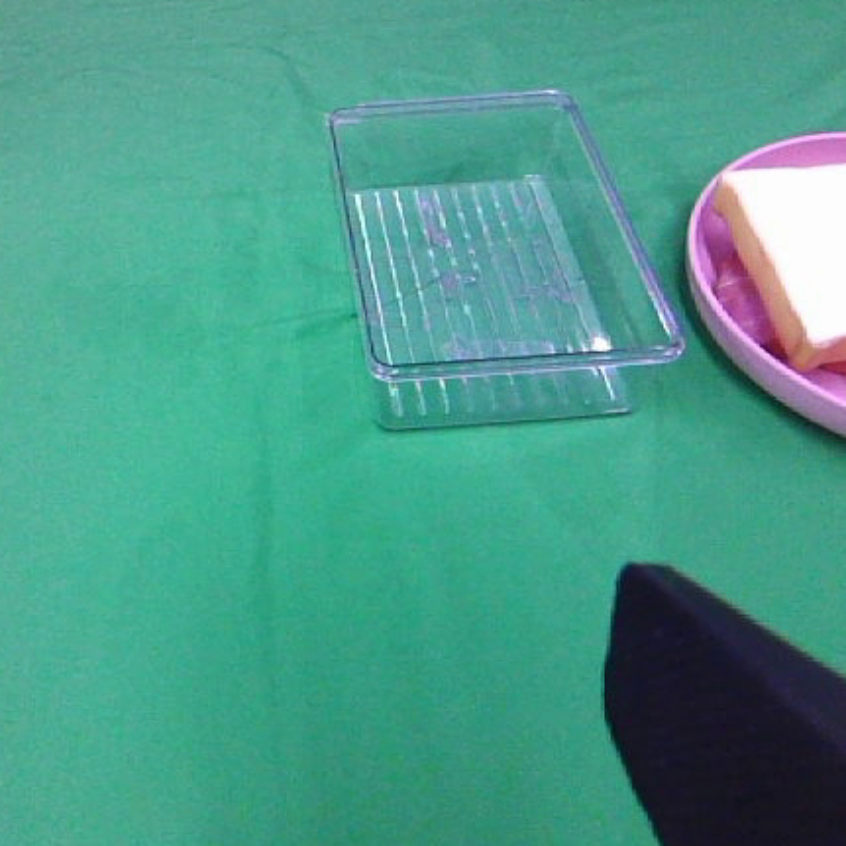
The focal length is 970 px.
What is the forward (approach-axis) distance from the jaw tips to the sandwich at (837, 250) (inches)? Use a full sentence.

For the fingertips to be even with the sandwich at (837, 250), the arm must advance 13.3 in.

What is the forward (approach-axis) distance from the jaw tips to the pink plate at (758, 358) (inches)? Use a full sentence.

For the fingertips to be even with the pink plate at (758, 358), the arm must advance 12.0 in.

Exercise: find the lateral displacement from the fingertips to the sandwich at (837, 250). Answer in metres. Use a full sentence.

The TCP must translate sideways to align with the sandwich at (837, 250), by 0.261 m right.

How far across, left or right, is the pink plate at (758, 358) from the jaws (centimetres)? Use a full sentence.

Centering the tool tip on the pink plate at (758, 358) calls for a sideways translation of 21.6 cm right.

